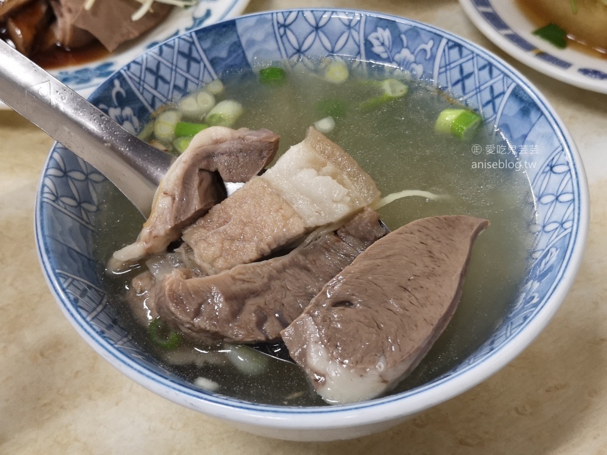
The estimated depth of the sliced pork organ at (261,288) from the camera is 0.22m.
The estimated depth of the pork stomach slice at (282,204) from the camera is 0.23m.
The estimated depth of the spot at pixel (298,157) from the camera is 0.24m.
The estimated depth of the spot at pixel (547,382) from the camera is 0.25m.
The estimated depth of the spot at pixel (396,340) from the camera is 0.21m.
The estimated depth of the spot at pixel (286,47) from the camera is 0.30m.
